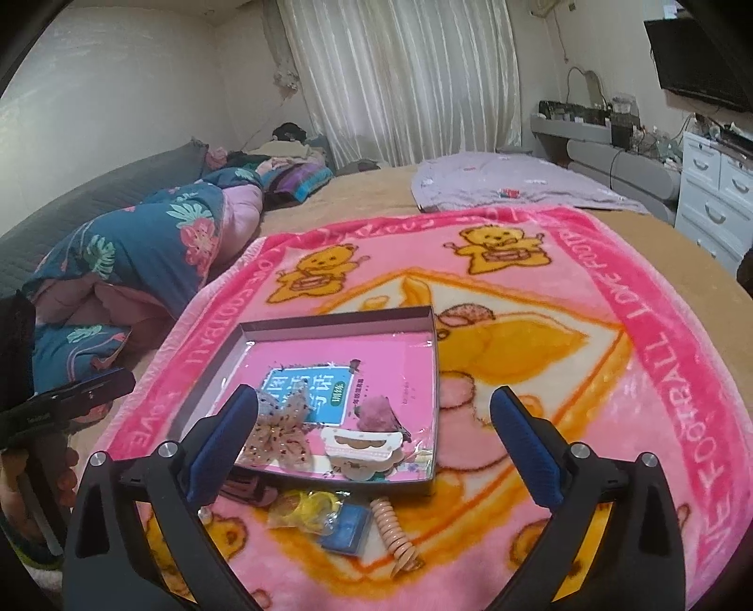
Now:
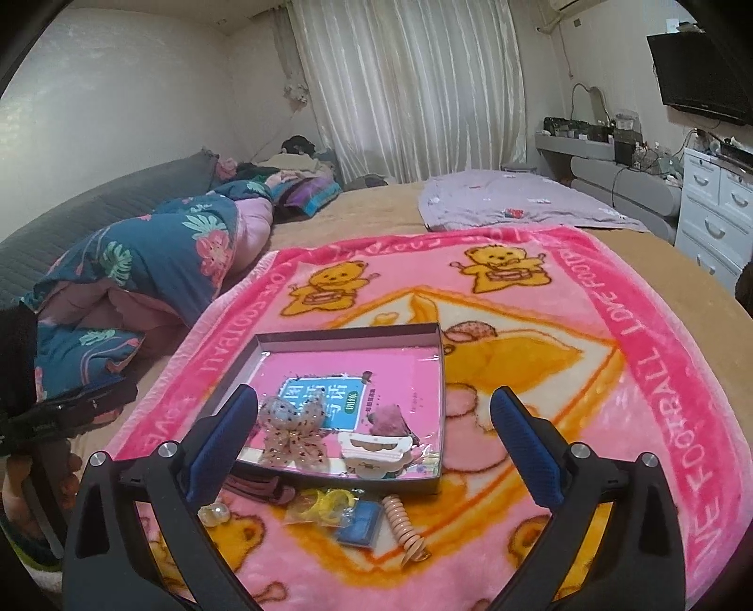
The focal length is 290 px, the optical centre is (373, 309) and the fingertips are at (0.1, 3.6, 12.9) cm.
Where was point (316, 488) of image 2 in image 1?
[299, 489]
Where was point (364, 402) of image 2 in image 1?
[351, 393]
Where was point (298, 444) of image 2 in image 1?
[279, 441]
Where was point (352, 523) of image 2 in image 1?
[336, 529]
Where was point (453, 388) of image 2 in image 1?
[448, 377]
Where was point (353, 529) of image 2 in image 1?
[337, 536]
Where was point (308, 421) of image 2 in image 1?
[290, 416]
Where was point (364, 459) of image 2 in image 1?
[349, 458]
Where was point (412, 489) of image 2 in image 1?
[404, 491]
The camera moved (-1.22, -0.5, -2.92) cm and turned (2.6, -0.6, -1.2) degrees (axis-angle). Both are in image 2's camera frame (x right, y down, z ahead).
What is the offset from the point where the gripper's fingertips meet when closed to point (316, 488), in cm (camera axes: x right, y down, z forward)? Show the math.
Same point in image 1: (299, 489)
Lens distortion: too large to triangulate
Estimated depth ≈ 23.8 cm
Right of the camera ≈ -5.5 cm
Down from the camera ≈ 17.4 cm
From the fingertips = (right, down, depth) - fingertips = (-5.5, 17.4, 23.8) - (0.1, 3.6, 12.9) = (-5.6, 13.8, 10.9) cm
Between the fingers? no
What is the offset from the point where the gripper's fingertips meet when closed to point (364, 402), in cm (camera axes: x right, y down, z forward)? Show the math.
Same point in image 1: (351, 393)
Lens distortion: small
With the camera's turn undone = (351, 393) rotated by (-2.6, 0.6, 1.2) degrees = (352, 407)
Disparity in x = 352 - 364 = -12 px
Pixels from centre = 352 - 373 = -21 px
Depth = (focal length × move right - pixels from centre × move ahead) / disparity = (290 × (-1.22) - (-21) × (-2.92)) / (-12) = (-353.8 - 61.32) / (-12) = -415.12 / (-12) = 34.6 cm
Right of the camera ≈ -1.2 cm
Down from the camera ≈ 11.6 cm
From the fingertips = (right, down, depth) - fingertips = (-1.2, 11.6, 34.6) - (0.1, 3.6, 12.9) = (-1.3, 8.0, 21.7) cm
Between the fingers? no
